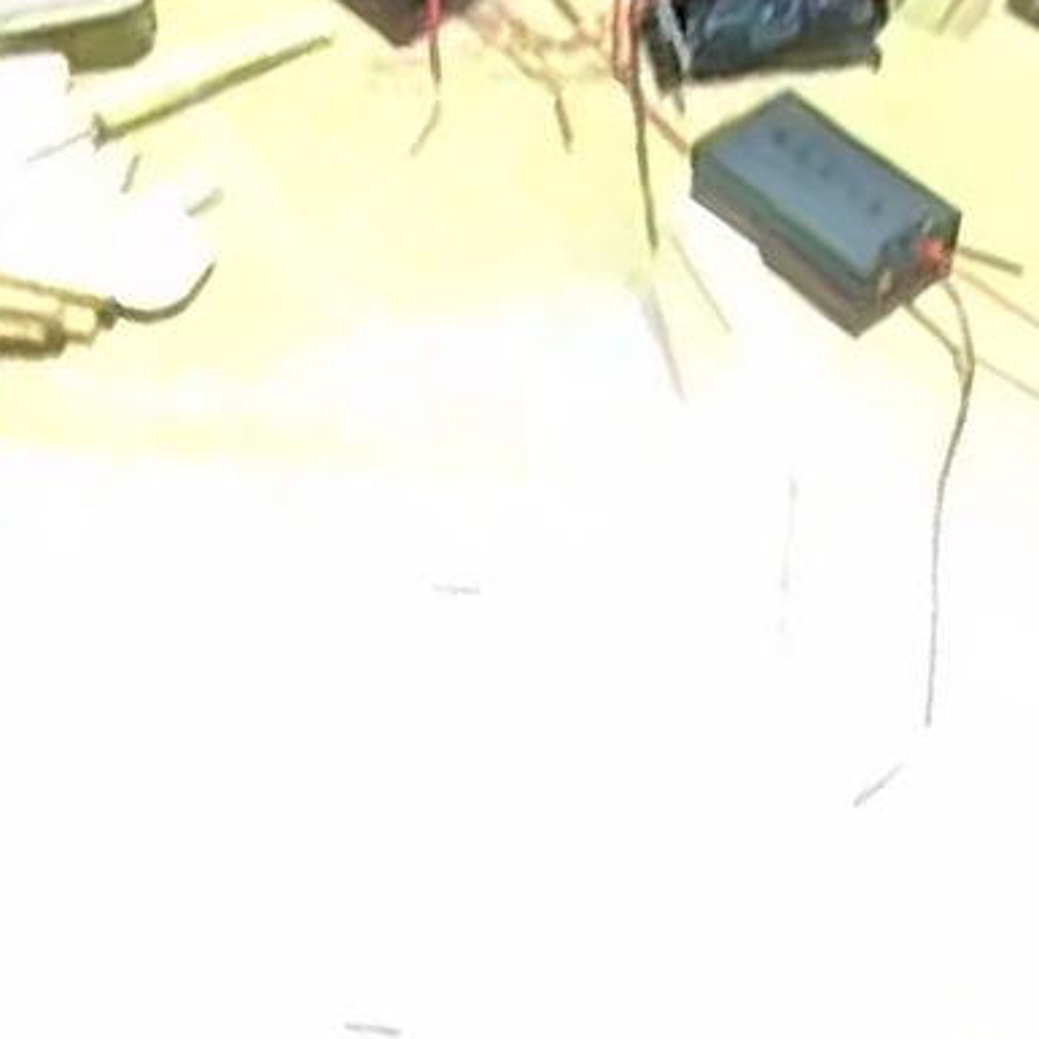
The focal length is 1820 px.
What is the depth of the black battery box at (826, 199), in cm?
42.2
